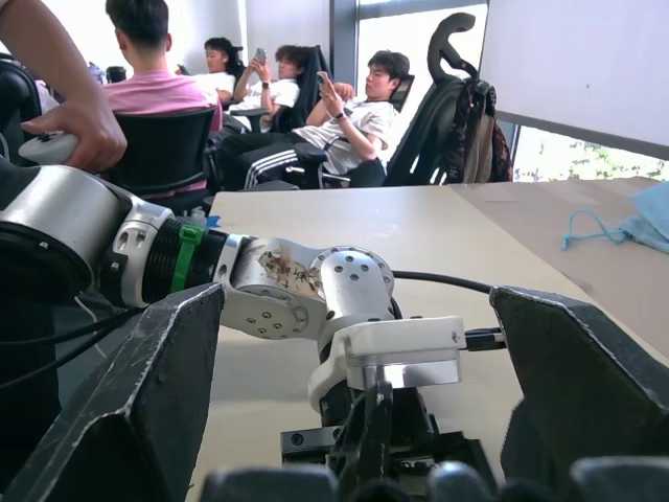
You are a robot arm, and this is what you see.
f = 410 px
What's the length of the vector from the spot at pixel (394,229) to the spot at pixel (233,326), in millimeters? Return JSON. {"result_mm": 327}
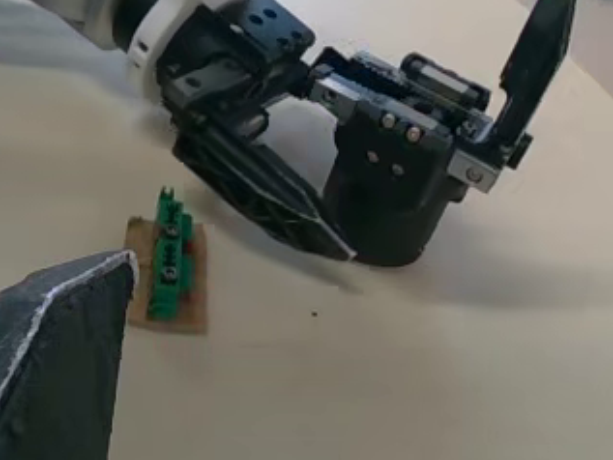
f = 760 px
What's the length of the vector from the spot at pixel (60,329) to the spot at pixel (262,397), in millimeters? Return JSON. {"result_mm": 159}
